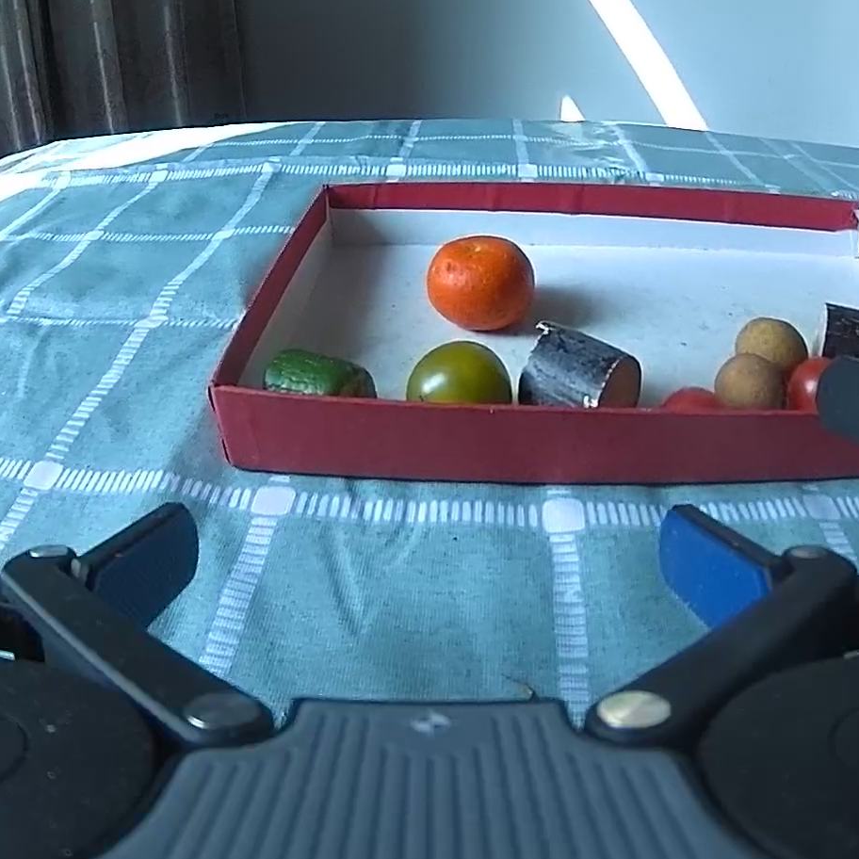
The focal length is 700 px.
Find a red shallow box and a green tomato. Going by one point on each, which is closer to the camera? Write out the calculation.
Red shallow box: at (662, 271), depth ≈ 34.2 cm
Green tomato: at (458, 369), depth ≈ 22.3 cm
Comparison: 22.3 < 34.2
Answer: green tomato
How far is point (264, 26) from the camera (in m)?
1.206
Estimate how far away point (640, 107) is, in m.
1.075
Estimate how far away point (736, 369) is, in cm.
23.5
